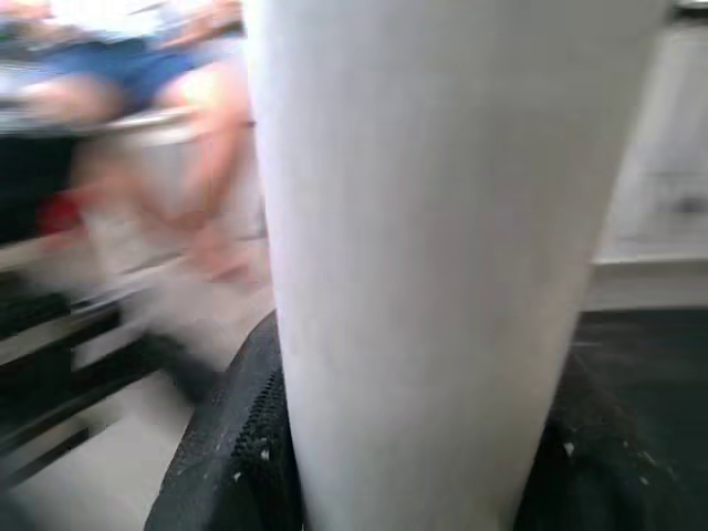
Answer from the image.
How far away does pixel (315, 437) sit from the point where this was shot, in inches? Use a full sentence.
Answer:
The depth of pixel (315, 437) is 2.3 in.
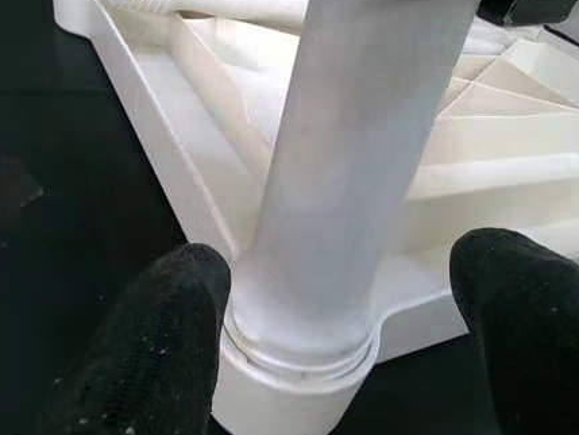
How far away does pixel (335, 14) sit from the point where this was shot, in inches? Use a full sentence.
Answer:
The depth of pixel (335, 14) is 4.0 in.
